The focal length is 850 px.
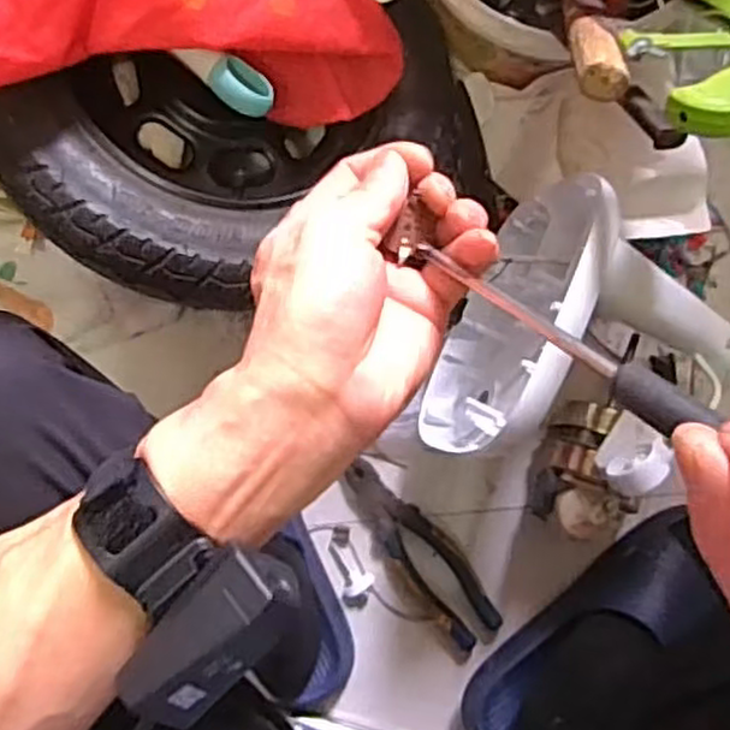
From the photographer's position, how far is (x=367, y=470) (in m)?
0.764

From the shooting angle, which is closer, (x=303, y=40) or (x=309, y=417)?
(x=309, y=417)

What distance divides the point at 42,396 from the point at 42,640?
0.359ft

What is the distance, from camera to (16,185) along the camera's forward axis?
1.910 feet

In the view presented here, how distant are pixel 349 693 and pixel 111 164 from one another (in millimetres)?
502

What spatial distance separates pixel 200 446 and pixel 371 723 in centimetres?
53.6

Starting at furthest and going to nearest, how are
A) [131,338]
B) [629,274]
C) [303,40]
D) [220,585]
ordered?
[131,338], [629,274], [303,40], [220,585]

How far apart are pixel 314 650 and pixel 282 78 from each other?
1.559 feet

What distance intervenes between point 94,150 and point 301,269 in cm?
33.5

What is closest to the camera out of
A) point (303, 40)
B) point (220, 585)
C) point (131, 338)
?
point (220, 585)

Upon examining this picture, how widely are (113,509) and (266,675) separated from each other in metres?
0.474

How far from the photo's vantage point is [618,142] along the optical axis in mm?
710

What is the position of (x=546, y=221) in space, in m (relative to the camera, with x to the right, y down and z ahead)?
(0.150, -0.122, 0.716)

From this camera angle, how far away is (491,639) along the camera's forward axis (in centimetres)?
77.0

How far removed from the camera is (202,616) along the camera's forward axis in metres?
0.301

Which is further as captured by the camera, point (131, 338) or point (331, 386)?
point (131, 338)

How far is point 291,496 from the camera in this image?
33.4 centimetres

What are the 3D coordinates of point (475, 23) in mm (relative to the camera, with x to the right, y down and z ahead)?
(85, -269, 656)

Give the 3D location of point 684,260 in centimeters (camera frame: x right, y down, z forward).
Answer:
(28.4, -9.6, 77.4)

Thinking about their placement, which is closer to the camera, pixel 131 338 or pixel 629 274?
pixel 629 274

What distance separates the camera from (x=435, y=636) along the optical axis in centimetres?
77.0

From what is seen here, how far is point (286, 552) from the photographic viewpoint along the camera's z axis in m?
0.724

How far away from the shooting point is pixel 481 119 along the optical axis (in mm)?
761
